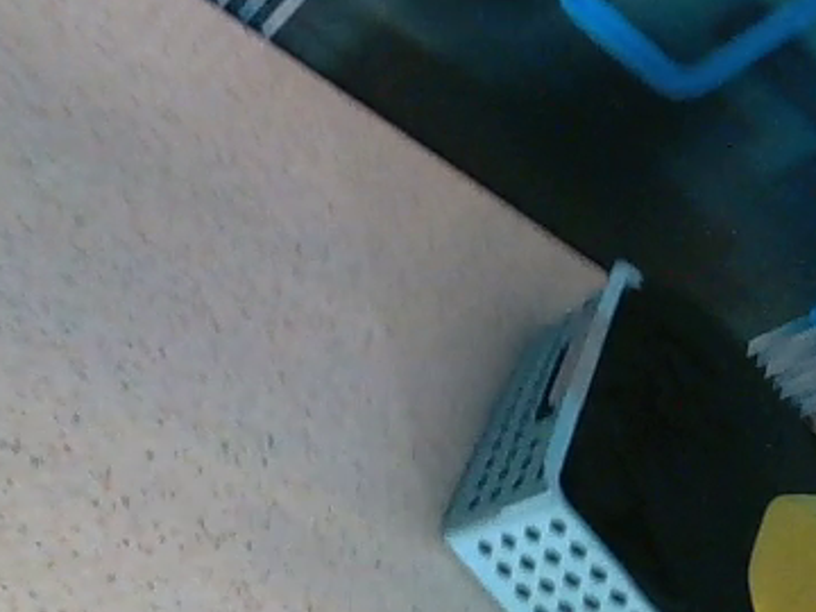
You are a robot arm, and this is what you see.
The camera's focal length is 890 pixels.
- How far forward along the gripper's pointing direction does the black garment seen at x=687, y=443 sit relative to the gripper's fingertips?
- Approx. 12.0 inches.
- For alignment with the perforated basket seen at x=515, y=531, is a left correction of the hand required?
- No.
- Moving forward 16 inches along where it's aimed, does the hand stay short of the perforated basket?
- No.
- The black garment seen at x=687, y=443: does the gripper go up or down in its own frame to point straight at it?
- Down.
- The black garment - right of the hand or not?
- Yes.
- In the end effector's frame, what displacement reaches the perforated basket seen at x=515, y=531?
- Right: 3.8 inches, down: 9.9 inches and forward: 9.4 inches.
